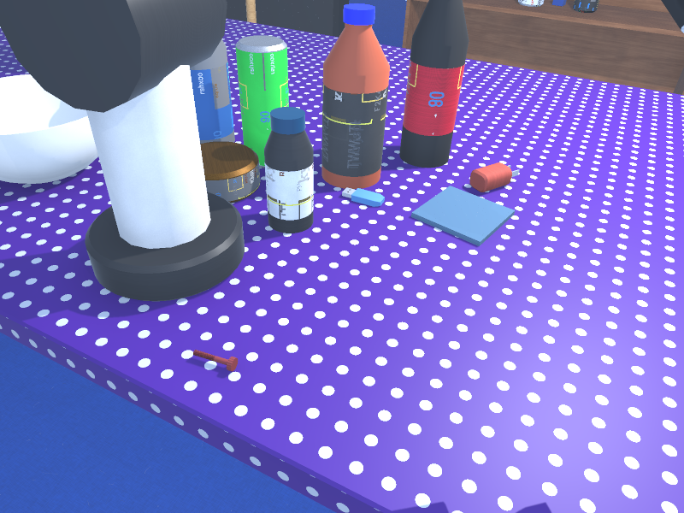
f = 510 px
How far into the scene is the point at (182, 486), counting from the camera? Round it. Reply in plain English.
I'd say 36 in.
Is it the case that the bottle seen at (354, 103) lies farther from the camera than the point at (65, 120)? Answer yes or no.
No
Is the camera more than 13 in away from the bowl seen at (44, 145)? Answer yes or no.
Yes
What depth would a depth sensor at the camera report for the point at (89, 126)? Round it. Reply in plain English.
About 20 in from the camera.
What distance is the bolt seen at (228, 362) from the camera at? Round it. Reply in plain English.
The depth is 14 in.
Of the two, the point at (66, 26) and the tile seen at (463, 215), which one is farther back? Reply in plain English.
The tile seen at (463, 215) is the more distant one.
